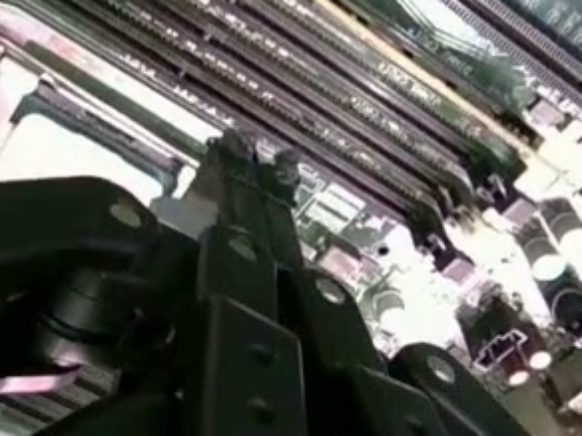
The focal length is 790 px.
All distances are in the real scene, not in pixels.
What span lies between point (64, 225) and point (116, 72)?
0.086m

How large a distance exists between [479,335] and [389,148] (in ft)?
0.216

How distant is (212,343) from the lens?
88mm

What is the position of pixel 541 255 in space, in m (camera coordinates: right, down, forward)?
(0.062, 0.010, 0.210)

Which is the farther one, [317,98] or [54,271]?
[317,98]

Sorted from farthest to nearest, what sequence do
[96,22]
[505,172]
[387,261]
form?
[387,261]
[505,172]
[96,22]

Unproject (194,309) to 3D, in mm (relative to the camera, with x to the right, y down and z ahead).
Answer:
(-12, 11, 98)

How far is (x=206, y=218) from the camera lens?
13.0 cm

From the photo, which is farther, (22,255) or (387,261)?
(387,261)

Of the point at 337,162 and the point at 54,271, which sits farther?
the point at 337,162

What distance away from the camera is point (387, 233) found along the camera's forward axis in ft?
0.695

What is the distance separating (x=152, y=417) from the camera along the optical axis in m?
0.082

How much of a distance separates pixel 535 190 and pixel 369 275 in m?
0.051

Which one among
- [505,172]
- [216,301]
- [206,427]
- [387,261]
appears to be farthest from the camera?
[387,261]

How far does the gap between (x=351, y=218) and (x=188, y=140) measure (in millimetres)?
48

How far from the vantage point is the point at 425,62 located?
0.185 meters

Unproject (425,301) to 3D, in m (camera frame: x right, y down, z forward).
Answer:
(0.036, 0.023, 0.224)

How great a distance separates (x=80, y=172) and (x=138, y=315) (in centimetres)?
8.8

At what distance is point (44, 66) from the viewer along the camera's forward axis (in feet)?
0.578

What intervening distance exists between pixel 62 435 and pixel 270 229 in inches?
2.50

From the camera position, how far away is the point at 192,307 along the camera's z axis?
0.100 m

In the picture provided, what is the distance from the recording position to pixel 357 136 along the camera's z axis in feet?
0.627

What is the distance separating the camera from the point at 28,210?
0.099 metres
